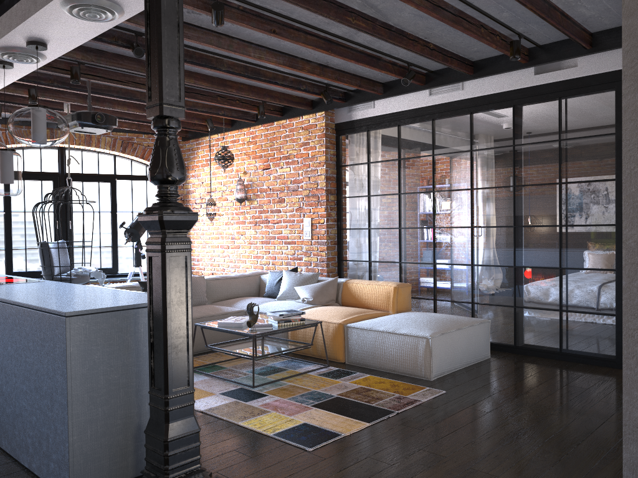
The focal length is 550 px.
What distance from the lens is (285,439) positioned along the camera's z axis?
3.10m

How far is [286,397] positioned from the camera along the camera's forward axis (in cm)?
388

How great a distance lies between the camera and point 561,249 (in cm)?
486

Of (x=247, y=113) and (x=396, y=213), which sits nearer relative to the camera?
(x=396, y=213)

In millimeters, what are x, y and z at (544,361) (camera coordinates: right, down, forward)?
(1972, 1046, 4838)

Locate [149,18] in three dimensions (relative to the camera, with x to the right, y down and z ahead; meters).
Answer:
(-0.74, -0.98, 2.42)

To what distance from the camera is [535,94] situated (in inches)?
195

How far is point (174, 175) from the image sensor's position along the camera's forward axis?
2395mm

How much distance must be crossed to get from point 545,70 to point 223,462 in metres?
4.26

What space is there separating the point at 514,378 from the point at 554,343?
0.86 meters

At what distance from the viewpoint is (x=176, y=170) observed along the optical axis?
2399mm

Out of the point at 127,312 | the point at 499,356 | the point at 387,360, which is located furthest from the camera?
the point at 499,356

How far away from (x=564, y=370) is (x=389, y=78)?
3.23 m

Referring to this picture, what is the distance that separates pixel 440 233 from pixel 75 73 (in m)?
3.77

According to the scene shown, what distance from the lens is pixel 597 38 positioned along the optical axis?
4.39 meters

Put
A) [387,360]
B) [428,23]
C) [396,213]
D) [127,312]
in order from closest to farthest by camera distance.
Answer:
1. [127,312]
2. [428,23]
3. [387,360]
4. [396,213]

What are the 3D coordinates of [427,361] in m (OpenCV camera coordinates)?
(0.84, 0.92, 4.29)

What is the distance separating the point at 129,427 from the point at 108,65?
130 inches

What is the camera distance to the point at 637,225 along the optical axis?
1070 millimetres

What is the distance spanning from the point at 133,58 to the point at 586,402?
451cm

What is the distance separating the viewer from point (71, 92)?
5998 mm

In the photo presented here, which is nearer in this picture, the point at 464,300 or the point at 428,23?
the point at 428,23

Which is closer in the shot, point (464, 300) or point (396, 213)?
point (464, 300)
